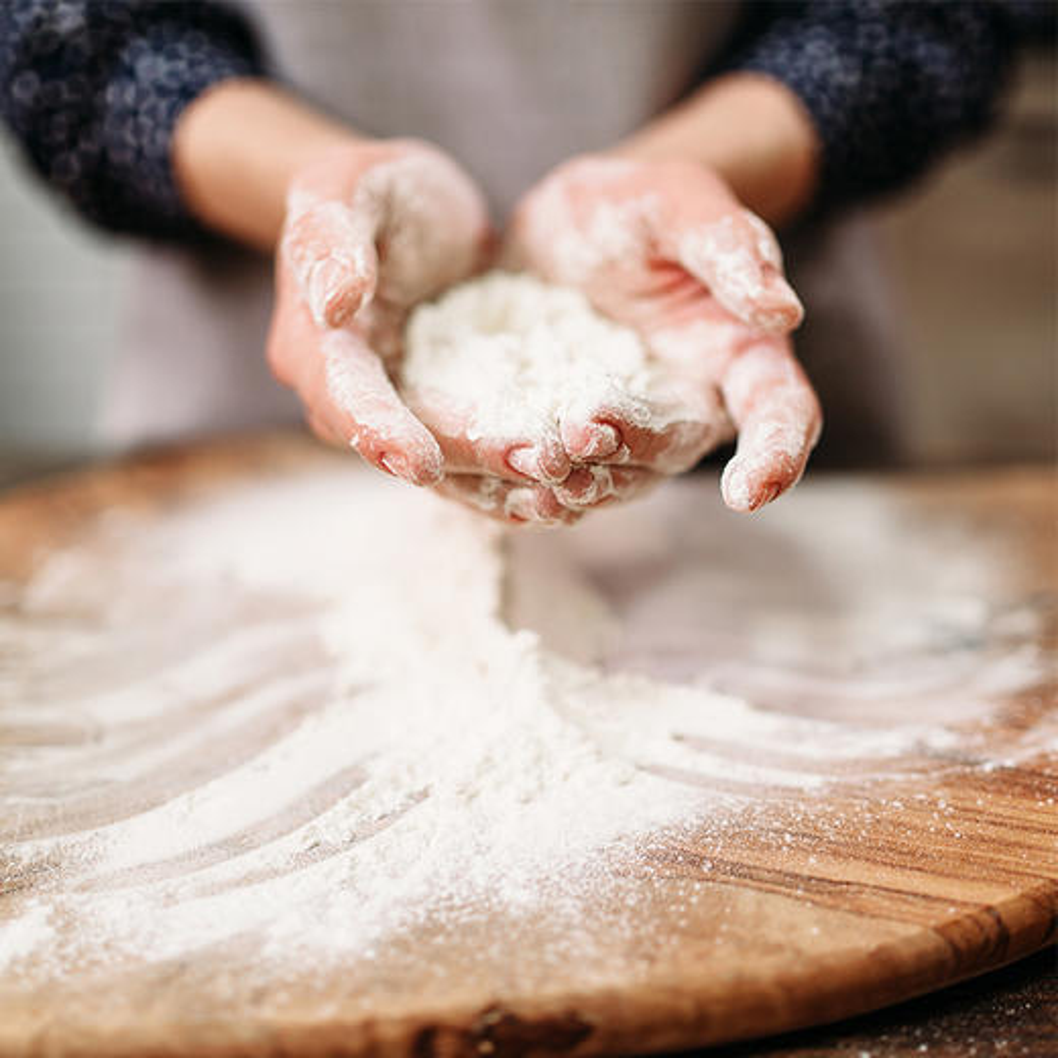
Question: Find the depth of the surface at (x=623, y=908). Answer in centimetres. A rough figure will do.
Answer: Around 48 cm.

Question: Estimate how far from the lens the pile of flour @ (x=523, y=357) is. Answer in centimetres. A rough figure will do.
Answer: 59 cm or so.

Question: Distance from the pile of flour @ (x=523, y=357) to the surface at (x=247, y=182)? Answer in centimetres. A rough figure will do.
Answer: 18 cm or so.

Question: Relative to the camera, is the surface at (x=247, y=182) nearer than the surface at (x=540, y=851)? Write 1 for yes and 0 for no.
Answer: 0

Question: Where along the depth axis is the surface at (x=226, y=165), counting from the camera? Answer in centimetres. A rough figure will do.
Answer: I'd say 71 cm.

